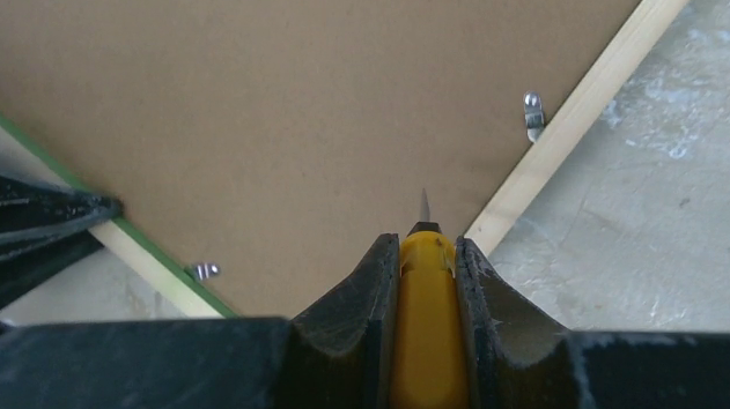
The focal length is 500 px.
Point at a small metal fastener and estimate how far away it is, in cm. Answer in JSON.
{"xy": [531, 98], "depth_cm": 23.5}
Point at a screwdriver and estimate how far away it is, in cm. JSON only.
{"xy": [429, 384], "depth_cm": 8.5}
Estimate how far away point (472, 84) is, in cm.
23.7
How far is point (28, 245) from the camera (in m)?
0.246
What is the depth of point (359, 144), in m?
0.251
